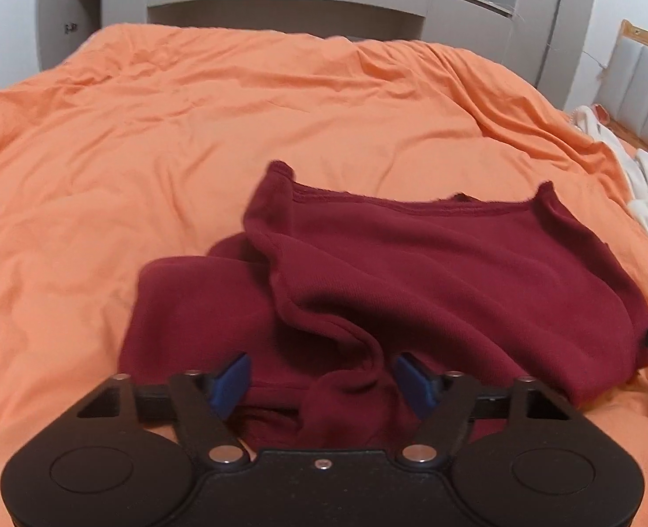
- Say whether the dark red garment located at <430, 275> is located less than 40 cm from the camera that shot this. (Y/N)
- Y
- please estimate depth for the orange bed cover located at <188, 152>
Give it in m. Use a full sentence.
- Looking through the camera, the orange bed cover located at <188, 152> is about 0.381 m away.
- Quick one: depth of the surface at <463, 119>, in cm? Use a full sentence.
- The camera is separated from the surface at <463, 119> by 61.7 cm.
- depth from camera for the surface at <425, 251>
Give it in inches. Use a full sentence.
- The estimated depth of the surface at <425, 251> from the camera is 10.4 in.
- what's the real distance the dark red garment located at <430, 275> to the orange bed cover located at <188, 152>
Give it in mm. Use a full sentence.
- The distance separating the dark red garment located at <430, 275> and the orange bed cover located at <188, 152> is roughly 330 mm.
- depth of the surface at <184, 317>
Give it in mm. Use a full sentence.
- From where the picture was taken, the surface at <184, 317> is about 180 mm away.
